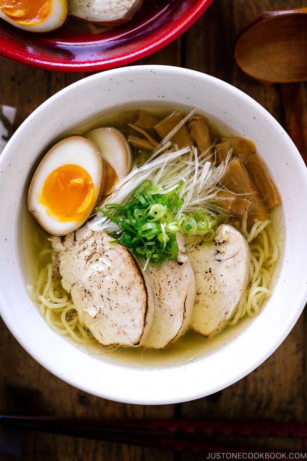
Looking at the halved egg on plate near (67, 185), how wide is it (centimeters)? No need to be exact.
About 4 cm across.
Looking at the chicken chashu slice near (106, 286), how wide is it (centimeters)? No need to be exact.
About 4 cm across.
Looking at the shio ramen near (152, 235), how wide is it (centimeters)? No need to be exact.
About 15 cm across.
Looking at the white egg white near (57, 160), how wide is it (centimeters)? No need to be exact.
About 4 cm across.
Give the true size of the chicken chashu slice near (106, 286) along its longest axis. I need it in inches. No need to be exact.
I'd put the chicken chashu slice near (106, 286) at 3 in.
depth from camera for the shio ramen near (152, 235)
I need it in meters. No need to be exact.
Around 0.30 m.
